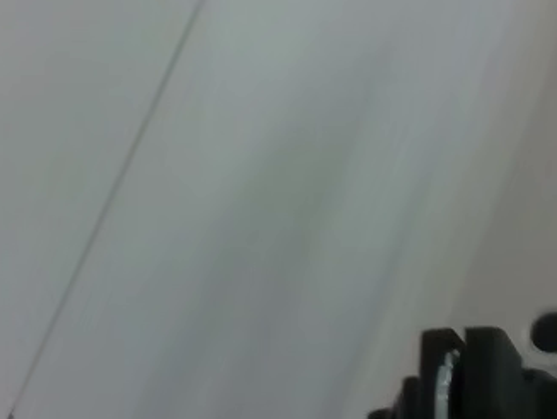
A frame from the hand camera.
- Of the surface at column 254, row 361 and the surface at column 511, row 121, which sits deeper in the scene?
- The surface at column 511, row 121
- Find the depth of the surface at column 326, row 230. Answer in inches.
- 42.4 inches
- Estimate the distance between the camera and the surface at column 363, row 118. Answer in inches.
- 41.9 inches
